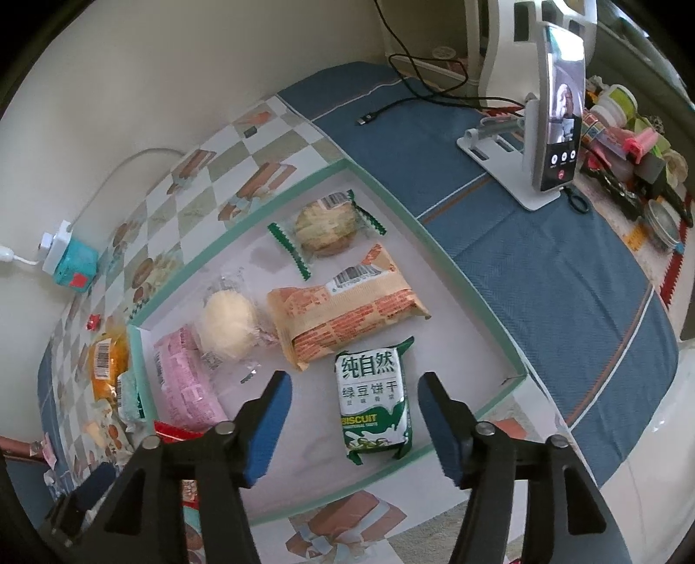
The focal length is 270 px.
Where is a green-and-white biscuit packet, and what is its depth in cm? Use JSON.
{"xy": [375, 412], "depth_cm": 15.1}
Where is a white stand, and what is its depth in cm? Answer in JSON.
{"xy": [510, 167], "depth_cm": 21.1}
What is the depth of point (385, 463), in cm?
15.7
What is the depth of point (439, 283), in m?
0.192
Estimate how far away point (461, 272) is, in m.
0.163
